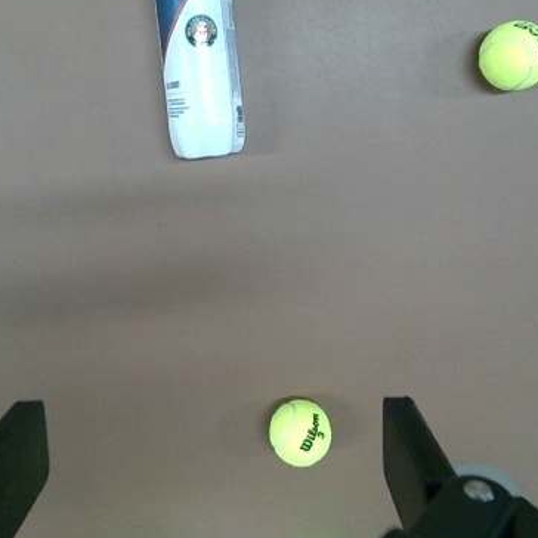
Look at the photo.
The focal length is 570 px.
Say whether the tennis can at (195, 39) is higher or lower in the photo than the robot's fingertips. Higher
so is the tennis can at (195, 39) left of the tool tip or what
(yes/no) Yes
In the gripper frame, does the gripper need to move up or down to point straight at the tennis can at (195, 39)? Up
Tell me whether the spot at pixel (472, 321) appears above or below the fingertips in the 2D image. Above
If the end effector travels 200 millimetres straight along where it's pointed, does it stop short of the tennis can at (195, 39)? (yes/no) Yes
